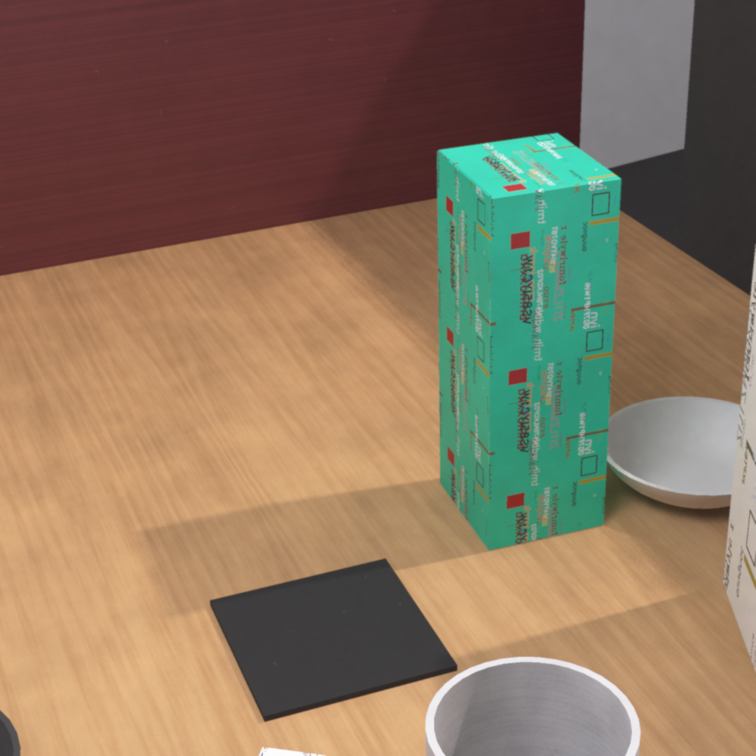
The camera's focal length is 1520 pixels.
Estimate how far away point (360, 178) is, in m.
1.246
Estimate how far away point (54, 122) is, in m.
1.128
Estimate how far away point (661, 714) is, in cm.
70.1
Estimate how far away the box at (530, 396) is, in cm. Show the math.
Physical size ≈ 21.6 cm
Opposite edges: (528, 138), (532, 540)
Apparent size = √((532 − 528)² + (540 − 138)²) = 402 px
Depth = focal length × physical size / apparent size = 1520 × 21.6 / 402 = 81.7 cm
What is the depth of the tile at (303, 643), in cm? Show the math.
Physical size ≈ 9.8 cm
Opposite edges: (236, 661), (421, 612)
Apparent size = √((421 − 236)² + (661 − 612)²) = 191 px
Depth = focal length × physical size / apparent size = 1520 × 9.8 / 191 = 78.0 cm
